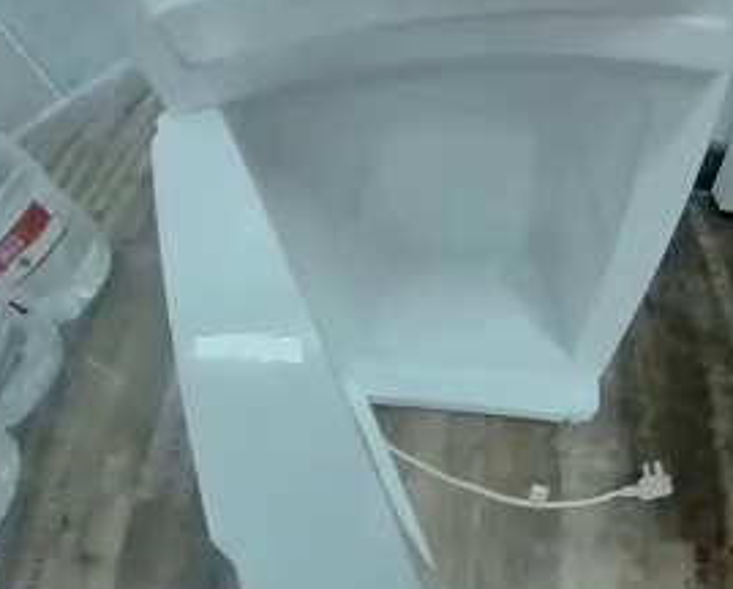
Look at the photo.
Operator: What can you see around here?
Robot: A white open appliance, a cord with a plug, clear plastic bottles and a wood-look floor.
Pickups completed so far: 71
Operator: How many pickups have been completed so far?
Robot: So far, 71 pickups have been completed.
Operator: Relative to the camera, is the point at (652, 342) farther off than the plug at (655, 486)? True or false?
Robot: True.
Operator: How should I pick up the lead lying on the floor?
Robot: Grip it by the solid body of the plug rather than tugging on the thin cord.
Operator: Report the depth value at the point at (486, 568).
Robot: 35.5 centimeters.
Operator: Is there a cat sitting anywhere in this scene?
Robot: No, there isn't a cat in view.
